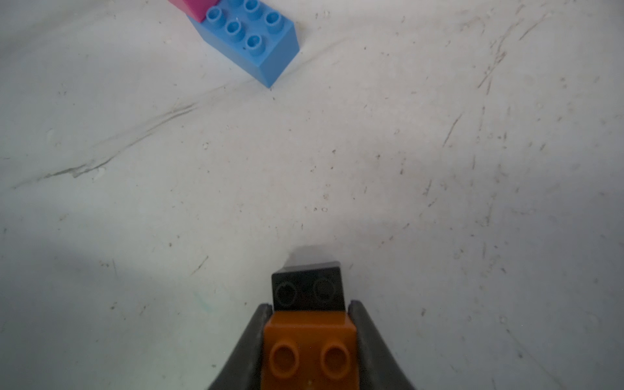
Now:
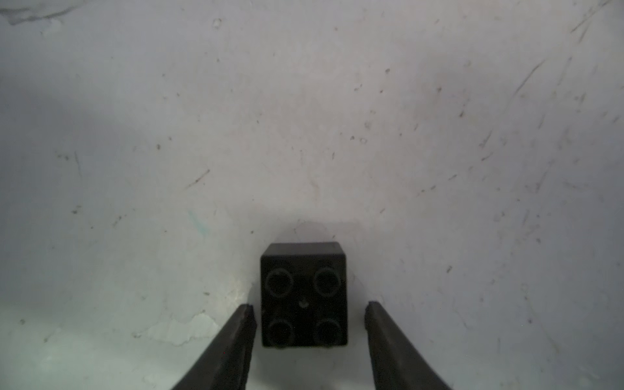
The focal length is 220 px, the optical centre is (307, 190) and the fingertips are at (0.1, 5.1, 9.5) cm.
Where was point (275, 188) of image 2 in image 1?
[259, 262]
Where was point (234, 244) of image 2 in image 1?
[232, 317]
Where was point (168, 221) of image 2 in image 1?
[180, 304]
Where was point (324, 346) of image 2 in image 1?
out of view
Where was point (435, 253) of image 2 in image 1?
[407, 298]
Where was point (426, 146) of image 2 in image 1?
[377, 203]
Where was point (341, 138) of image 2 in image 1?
[306, 211]
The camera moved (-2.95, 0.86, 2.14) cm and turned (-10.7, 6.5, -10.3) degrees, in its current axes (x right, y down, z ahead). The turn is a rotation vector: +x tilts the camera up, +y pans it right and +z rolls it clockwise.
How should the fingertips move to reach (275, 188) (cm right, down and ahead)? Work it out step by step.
Match in image 1: (259, 262)
Lens distortion: small
Corrected for the turn = (259, 262) rotated by (10.7, -6.5, 10.3) degrees = (226, 209)
Shift in x = 226 - 275 = -49 px
Pixels from centre = 226 - 307 = -81 px
Depth = (focal length * move right - pixels from centre * move ahead) / shift = (220 * (-2.95) - (-81) * 2.14) / (-49) = (-649 - (-173.34)) / (-49) = -475.66 / (-49) = 9.7 cm
Right of the camera = (x - centre x) * depth / focal length = (275 - 307) * 9.7 / 220 = -1.4 cm
Down from the camera = (y - centre y) * depth / focal length = (188 - 190) * 9.7 / 220 = -0.1 cm
Offset = (right, down, depth) - fingertips = (-1.4, -0.1, 9.7) - (0.1, 5.1, 9.5) = (-1.5, -5.2, 0.2) cm
Between the fingers? no
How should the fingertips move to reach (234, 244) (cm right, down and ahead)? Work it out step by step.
Match in image 1: (232, 317)
Lens distortion: small
Corrected for the turn = (232, 317) rotated by (10.7, -6.5, 10.3) degrees = (193, 255)
Shift in x = 193 - 234 = -41 px
Pixels from centre = 193 - 307 = -114 px
Depth = (focal length * move right - pixels from centre * move ahead) / shift = (220 * (-2.95) - (-114) * 2.14) / (-41) = (-649 - (-243.96)) / (-41) = -405.04 / (-41) = 9.9 cm
Right of the camera = (x - centre x) * depth / focal length = (234 - 307) * 9.9 / 220 = -3.3 cm
Down from the camera = (y - centre y) * depth / focal length = (244 - 190) * 9.9 / 220 = 2.4 cm
Offset = (right, down, depth) - fingertips = (-3.3, 2.4, 9.9) - (0.1, 5.1, 9.5) = (-3.4, -2.7, 0.4) cm
Between the fingers? no
